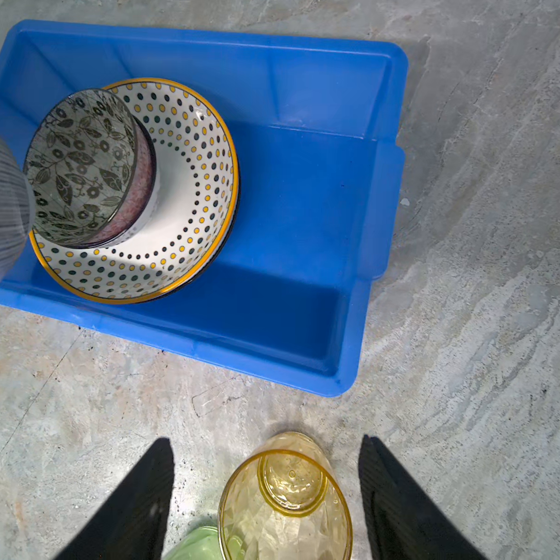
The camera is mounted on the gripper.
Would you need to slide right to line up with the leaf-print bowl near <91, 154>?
Nope

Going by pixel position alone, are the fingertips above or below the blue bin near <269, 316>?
Below

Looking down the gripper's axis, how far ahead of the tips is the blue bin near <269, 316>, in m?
0.193 meters

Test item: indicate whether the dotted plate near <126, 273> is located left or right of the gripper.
Left

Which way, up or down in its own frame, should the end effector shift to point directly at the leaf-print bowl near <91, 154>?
Up

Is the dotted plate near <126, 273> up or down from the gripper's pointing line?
Down

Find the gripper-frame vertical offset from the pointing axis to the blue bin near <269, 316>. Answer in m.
Down: 0.082 meters

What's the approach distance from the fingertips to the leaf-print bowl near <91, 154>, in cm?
24.5 centimeters

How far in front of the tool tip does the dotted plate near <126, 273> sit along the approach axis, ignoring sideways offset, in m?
0.207 meters

